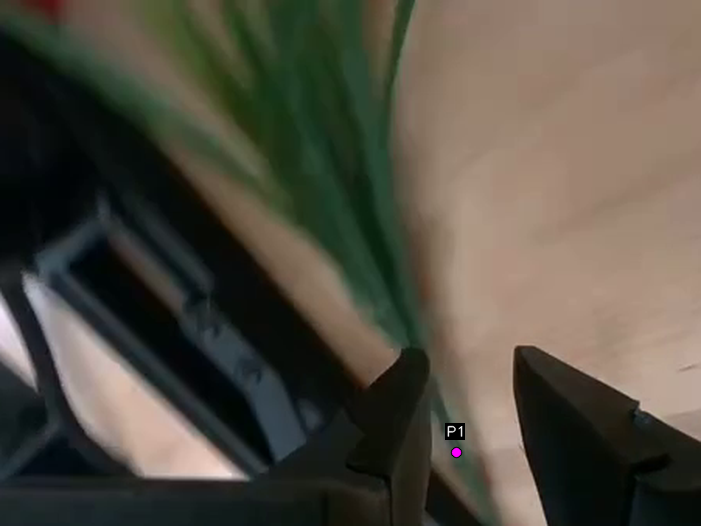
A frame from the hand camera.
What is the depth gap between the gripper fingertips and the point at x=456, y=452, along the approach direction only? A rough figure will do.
roughly 8cm
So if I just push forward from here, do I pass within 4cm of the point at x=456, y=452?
no
